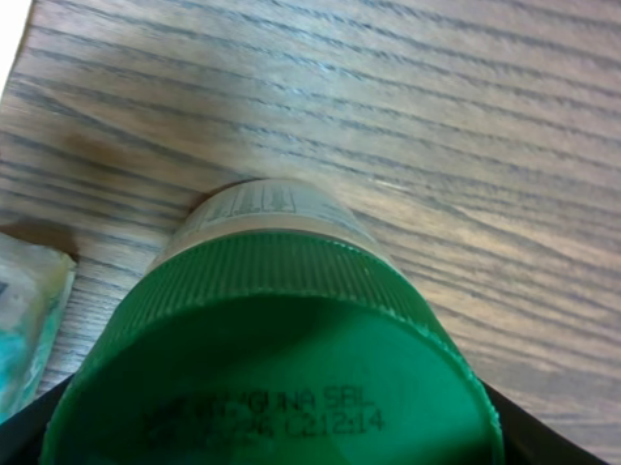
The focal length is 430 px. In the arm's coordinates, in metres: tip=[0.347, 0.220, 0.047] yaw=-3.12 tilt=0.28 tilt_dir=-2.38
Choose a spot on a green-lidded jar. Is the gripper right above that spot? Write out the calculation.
Green-lidded jar: at (340, 342)
Going straight down, the gripper lands at: (254, 295)
Gap right in the picture ~ 0.001 m
Gap up in the picture ~ 0.029 m, ignoring height (the point only appears below the landing spot because of the viewpoint)
Picture right, in the arm's axes = (cos(yaw), sin(yaw)) = (cos(-3.12), sin(-3.12)) = (-1.000, -0.022)
Picture up, in the arm's axes = (-sin(yaw), cos(yaw)) = (0.022, -1.000)
Move = gap right * picture right + gap up * picture up = 0.001 * (-1.000, -0.022) + 0.029 * (0.022, -1.000) = (0.000, -0.029) m
Target = tip + move = (0.347, 0.220) + (0.000, -0.029) = (0.347, 0.191) m
Length of the move = sqrt(0.000**2 + (-0.029)**2) = 0.029 m
Lined up (within 0.02 m)? 0.029 >= 0.02, so no
